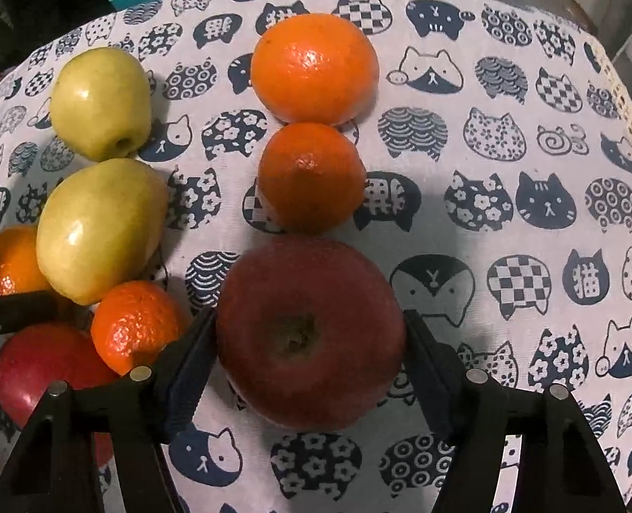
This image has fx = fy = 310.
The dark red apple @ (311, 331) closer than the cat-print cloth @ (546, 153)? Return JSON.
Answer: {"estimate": true}
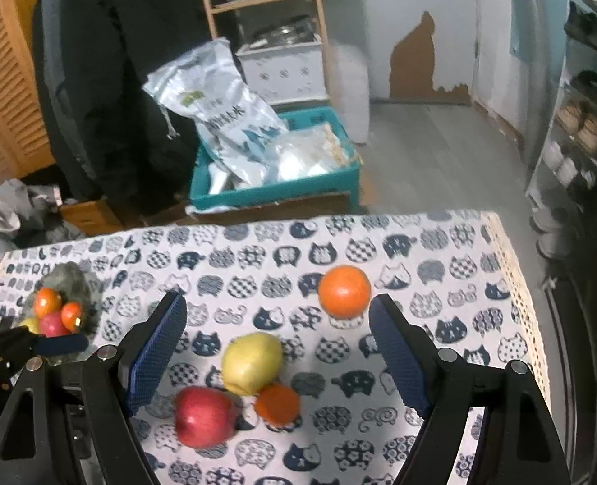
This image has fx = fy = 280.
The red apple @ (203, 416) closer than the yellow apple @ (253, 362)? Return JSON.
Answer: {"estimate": true}
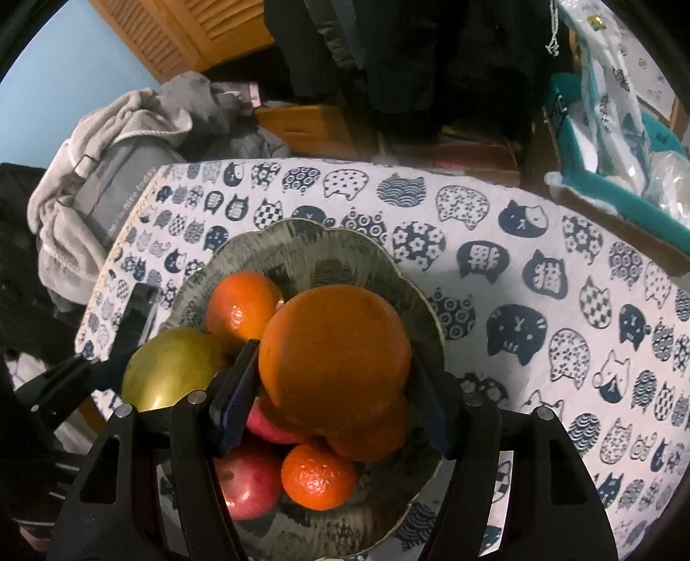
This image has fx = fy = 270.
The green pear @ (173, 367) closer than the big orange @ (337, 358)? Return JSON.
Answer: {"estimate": false}
